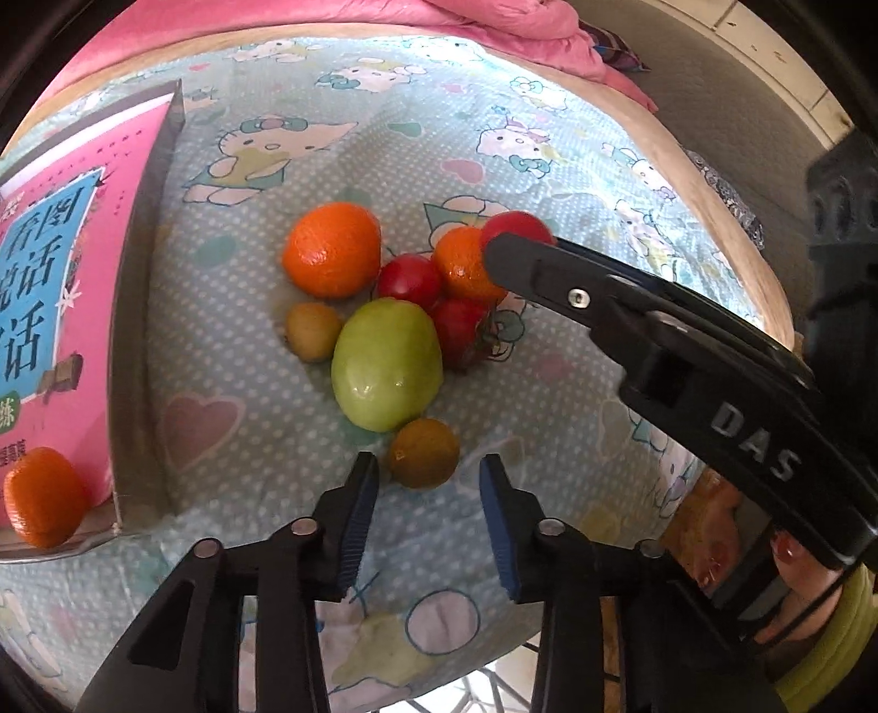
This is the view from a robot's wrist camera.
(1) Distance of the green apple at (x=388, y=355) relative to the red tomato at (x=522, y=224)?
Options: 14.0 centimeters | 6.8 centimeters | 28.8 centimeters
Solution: 6.8 centimeters
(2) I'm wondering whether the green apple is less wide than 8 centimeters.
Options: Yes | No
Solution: Yes
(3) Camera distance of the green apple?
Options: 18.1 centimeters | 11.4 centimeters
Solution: 11.4 centimeters
